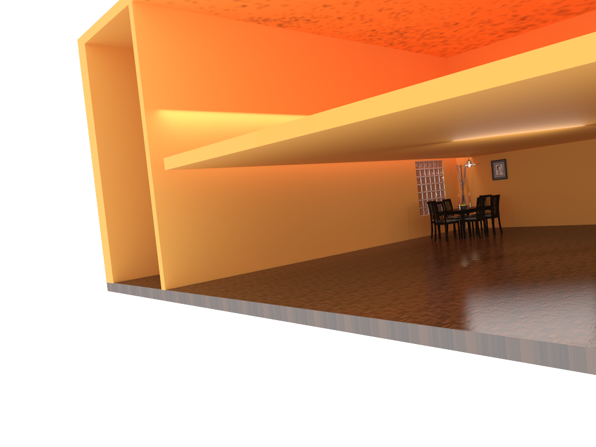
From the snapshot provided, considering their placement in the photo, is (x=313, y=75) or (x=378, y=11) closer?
(x=378, y=11)

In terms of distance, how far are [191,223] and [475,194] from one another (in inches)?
294

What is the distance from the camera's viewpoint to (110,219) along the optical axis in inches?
359

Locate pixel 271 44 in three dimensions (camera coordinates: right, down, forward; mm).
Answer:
(-464, -3137, 9046)

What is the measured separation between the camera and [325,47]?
990 cm

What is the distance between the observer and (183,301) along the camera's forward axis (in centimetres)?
719

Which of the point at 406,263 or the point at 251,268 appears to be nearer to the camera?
the point at 406,263

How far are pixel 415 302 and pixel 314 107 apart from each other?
557 cm

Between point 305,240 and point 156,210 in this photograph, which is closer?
point 156,210

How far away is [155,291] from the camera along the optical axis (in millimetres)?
7838

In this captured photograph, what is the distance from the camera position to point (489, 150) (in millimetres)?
10450

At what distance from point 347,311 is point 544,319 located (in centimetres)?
173

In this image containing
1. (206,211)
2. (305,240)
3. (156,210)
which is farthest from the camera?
(305,240)

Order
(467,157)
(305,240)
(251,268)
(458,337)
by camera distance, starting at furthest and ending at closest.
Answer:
(467,157), (305,240), (251,268), (458,337)

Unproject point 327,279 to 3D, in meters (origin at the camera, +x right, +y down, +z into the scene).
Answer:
(0.40, 0.75, 7.01)

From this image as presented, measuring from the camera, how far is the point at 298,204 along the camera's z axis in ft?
30.6

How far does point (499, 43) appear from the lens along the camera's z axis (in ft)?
38.0

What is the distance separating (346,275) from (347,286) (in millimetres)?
887

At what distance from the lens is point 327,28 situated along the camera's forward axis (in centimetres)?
947

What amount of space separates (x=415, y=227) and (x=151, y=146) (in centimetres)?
634

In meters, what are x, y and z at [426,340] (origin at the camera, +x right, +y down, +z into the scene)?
(1.03, 0.94, 4.12)

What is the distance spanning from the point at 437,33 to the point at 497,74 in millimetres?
7763

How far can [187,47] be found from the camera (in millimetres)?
7963
